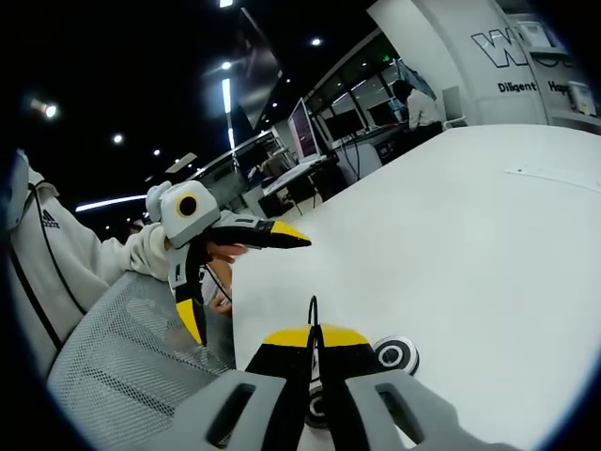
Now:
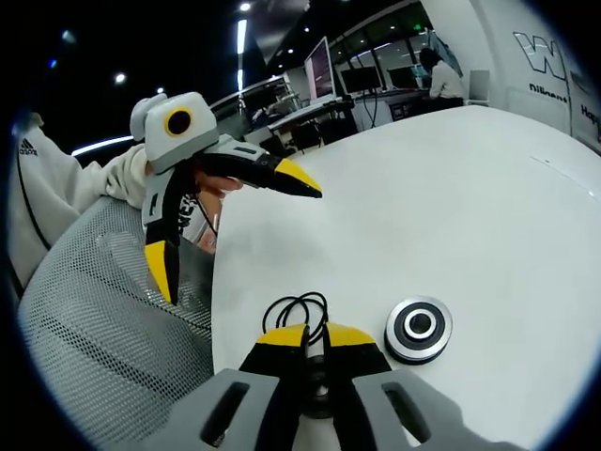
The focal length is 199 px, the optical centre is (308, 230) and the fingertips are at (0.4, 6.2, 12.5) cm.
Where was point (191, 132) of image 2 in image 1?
[198, 213]
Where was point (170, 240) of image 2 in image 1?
[196, 298]
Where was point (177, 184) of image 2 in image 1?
[193, 255]
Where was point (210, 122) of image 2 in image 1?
[212, 203]
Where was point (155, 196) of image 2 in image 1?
[178, 266]
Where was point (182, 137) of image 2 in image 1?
[192, 217]
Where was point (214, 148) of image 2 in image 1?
[219, 223]
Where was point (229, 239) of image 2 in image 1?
[243, 298]
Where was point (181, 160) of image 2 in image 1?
[194, 236]
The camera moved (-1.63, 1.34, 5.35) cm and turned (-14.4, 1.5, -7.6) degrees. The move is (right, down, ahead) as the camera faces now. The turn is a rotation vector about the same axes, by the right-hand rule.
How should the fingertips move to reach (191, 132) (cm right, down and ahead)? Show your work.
In image 1: (198, 213)
Lens distortion: too large to triangulate
Depth ≈ 14.6 cm
Right of the camera ≈ -10.9 cm
Down from the camera ≈ -9.1 cm
From the fingertips = (right, down, depth) - fingertips = (-10.9, -9.1, 14.6) - (0.4, 6.2, 12.5) = (-11.3, -15.3, 2.1) cm
If I closed now, would that point be between the fingertips? no
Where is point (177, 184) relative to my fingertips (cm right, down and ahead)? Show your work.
In image 1: (193, 255)
Lens distortion: too large to triangulate
Depth ≈ 16.3 cm
Right of the camera ≈ -13.0 cm
Down from the camera ≈ -4.6 cm
From the fingertips = (right, down, depth) - fingertips = (-13.0, -4.6, 16.3) - (0.4, 6.2, 12.5) = (-13.4, -10.8, 3.8) cm
If I closed now, would that point be between the fingertips? no
